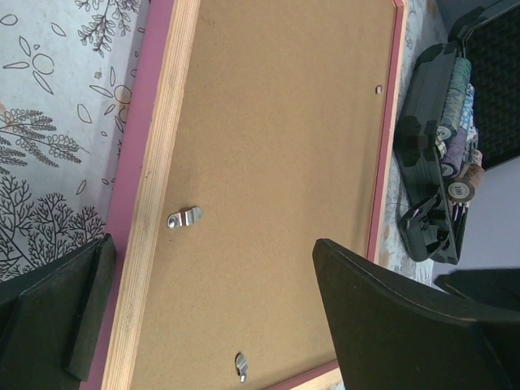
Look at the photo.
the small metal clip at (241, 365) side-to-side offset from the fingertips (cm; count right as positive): 1.8
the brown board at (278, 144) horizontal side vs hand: right
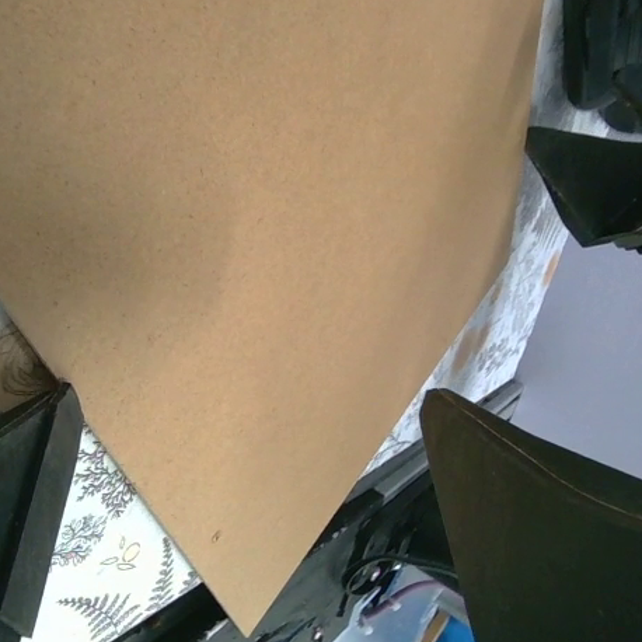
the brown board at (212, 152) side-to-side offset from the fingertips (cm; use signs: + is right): -1.0
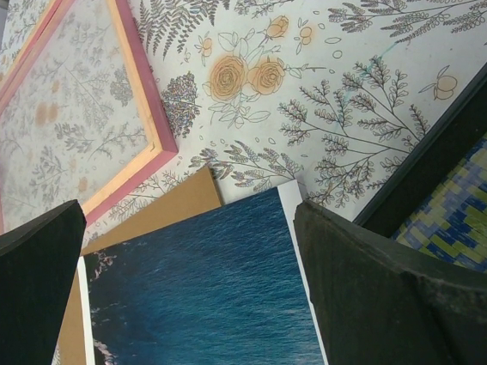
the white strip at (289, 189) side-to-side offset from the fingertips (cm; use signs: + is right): 7.0
